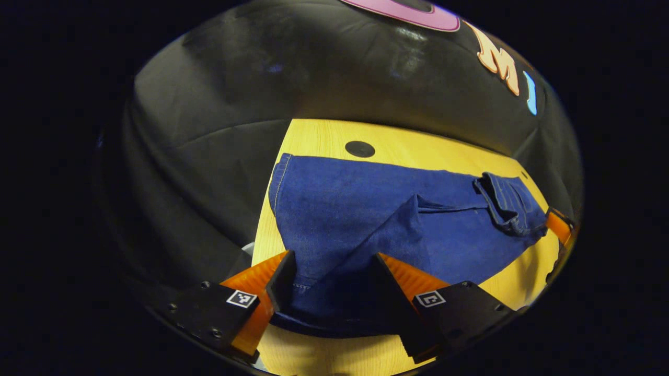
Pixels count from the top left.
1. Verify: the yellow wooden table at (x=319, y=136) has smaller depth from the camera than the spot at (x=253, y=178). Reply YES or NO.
YES
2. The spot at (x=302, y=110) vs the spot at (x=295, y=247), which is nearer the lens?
spot at (x=295, y=247)
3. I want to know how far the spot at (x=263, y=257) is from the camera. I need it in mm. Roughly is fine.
143
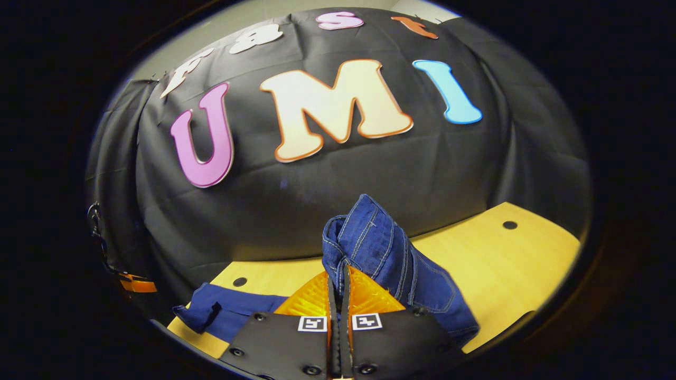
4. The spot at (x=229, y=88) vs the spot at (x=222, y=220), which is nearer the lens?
spot at (x=229, y=88)
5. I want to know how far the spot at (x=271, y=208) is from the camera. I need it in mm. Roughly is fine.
470
